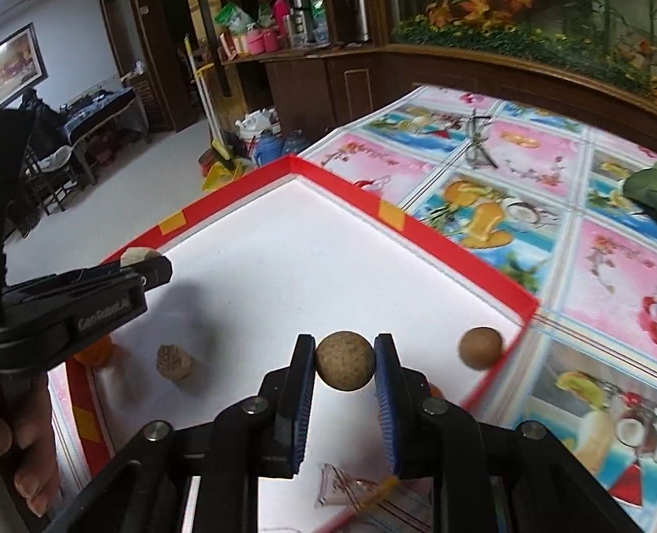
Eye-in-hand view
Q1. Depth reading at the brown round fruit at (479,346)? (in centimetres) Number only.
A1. 15

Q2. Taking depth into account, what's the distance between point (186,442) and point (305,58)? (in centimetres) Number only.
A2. 143

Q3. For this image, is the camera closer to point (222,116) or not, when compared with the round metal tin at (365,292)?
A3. Round metal tin not found

